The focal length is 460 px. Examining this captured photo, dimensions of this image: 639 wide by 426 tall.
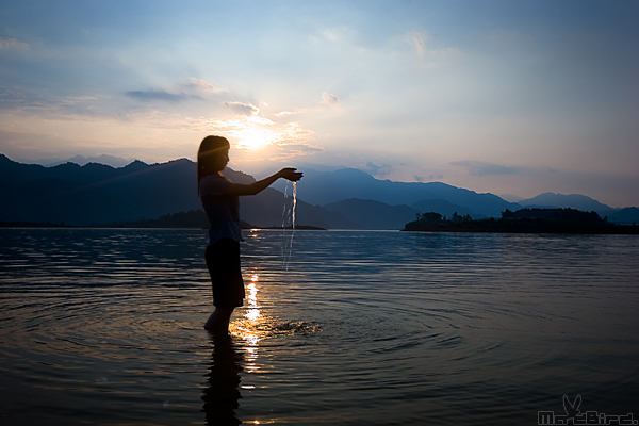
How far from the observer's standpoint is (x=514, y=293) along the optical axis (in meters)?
13.4

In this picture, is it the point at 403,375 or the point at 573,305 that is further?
the point at 573,305

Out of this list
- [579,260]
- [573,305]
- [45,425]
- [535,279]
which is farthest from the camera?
[579,260]

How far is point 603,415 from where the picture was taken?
446 centimetres

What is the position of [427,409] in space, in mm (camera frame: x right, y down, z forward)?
(1070, 1945, 4516)

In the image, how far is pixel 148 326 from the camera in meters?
8.21

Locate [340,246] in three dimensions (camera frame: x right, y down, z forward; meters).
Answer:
(2.23, 3.60, 48.91)

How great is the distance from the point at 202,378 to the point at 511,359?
4.19 meters

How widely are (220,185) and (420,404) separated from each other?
399 centimetres

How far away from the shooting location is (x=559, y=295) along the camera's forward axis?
1305 centimetres

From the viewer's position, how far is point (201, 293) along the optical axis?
12.7 metres

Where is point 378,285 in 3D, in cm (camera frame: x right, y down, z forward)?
(196, 241, 1509)

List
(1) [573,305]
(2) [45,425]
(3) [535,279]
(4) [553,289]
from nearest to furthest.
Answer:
(2) [45,425] → (1) [573,305] → (4) [553,289] → (3) [535,279]

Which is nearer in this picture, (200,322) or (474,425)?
(474,425)

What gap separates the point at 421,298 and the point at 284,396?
797cm

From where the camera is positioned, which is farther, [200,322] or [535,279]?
[535,279]

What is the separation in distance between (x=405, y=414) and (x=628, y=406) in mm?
2363

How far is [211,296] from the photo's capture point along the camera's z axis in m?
11.9

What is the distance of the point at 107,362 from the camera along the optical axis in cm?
595

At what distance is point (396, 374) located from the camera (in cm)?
558

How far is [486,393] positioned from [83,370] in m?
4.76

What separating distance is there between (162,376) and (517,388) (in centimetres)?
410

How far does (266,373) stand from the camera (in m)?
5.56
